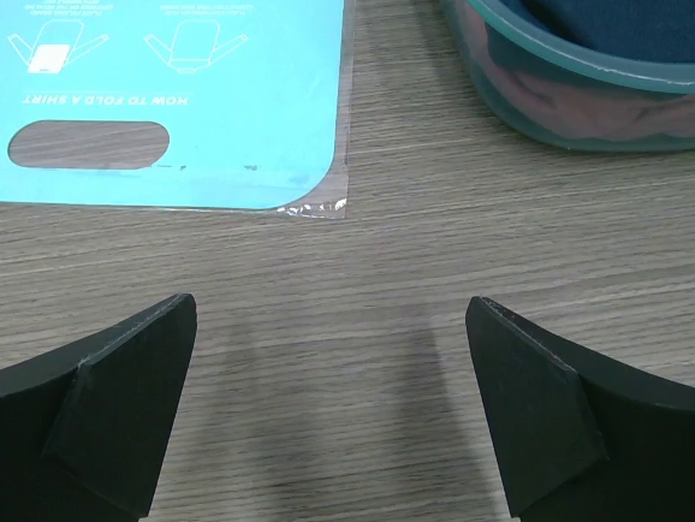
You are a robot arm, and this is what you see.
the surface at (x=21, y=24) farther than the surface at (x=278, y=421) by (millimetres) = 96
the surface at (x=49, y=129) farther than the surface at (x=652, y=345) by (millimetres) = 51
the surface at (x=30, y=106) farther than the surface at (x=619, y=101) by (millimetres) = 66
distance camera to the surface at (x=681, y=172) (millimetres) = 223
